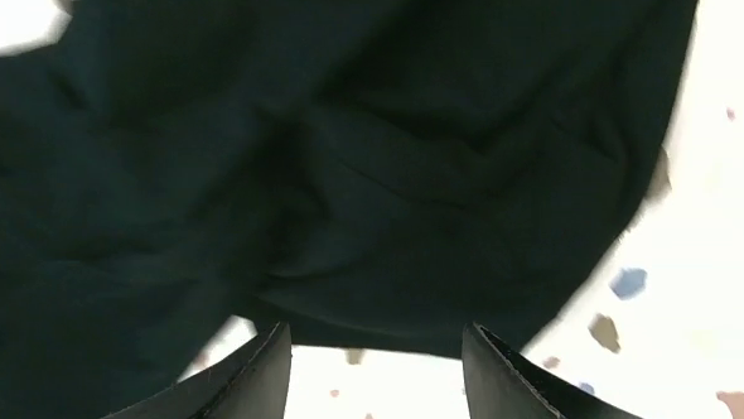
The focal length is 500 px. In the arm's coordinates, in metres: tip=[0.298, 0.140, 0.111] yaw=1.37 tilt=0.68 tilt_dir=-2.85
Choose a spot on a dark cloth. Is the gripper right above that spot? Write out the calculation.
Dark cloth: pixel (385, 158)
Spot straight below the gripper: (440, 270)
Offset right in the picture: about -0.014 m
Offset up in the picture: about 0.050 m
Picture right, in the arm's axes = (cos(yaw), sin(yaw)) = (cos(1.37), sin(1.37)) = (0.199, 0.980)
Picture up, in the arm's axes = (-sin(yaw), cos(yaw)) = (-0.980, 0.199)
Move = offset right * picture right + offset up * picture up = -0.014 * (0.199, 0.980) + 0.050 * (-0.980, 0.199) = (-0.052, -0.004) m
Target = tip + move = (0.298, 0.140) + (-0.052, -0.004) = (0.246, 0.136) m
Length of the move = sqrt((-0.052)^2 + (-0.004)^2) = 0.052 m
Lined up (within 0.02 m)? 0.052 >= 0.02, so no
